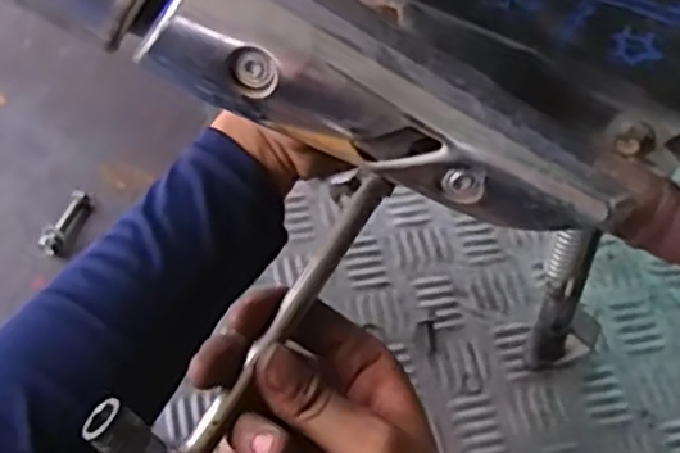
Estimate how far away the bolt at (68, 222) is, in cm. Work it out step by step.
Opposite edges: (85, 192), (48, 256)
True size: about 5.1 cm
Size in the image = sqrt((85 - 48)^2 + (256 - 192)^2) = 74 px
Focal length: about 810 px
Distance from the camera = focal length * true size / size in the image = 810 * 5.1 / 74 = 55.8 cm
